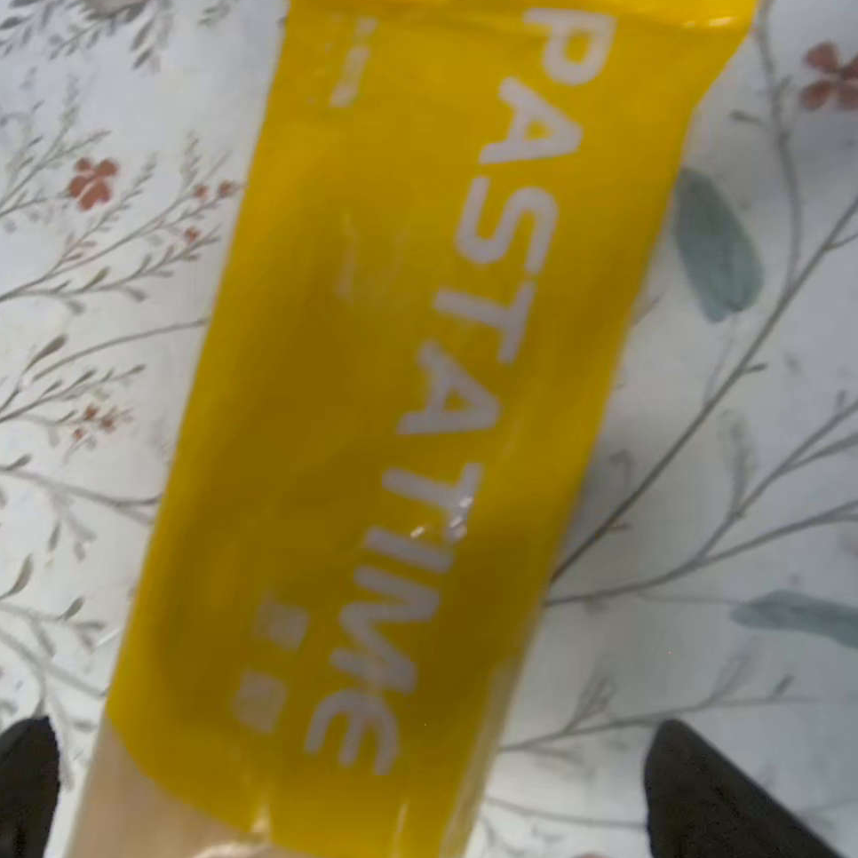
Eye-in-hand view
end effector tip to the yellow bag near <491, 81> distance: 0.110 m
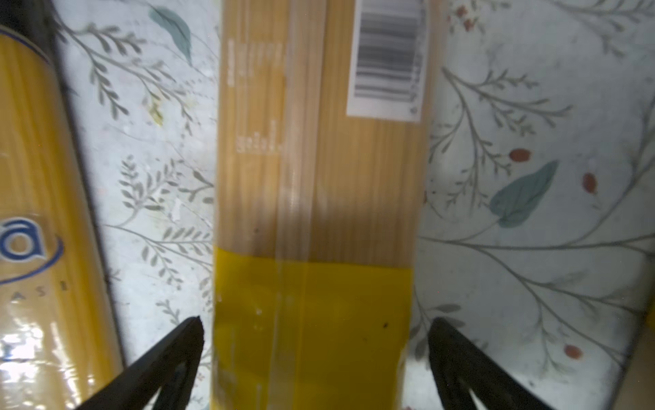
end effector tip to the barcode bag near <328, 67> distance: 0.092 m
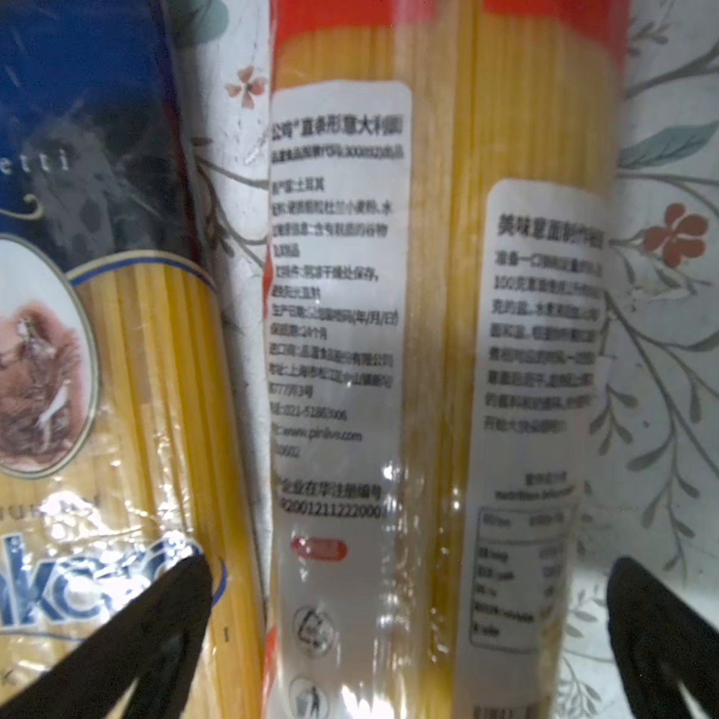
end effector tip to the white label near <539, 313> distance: 0.065 m
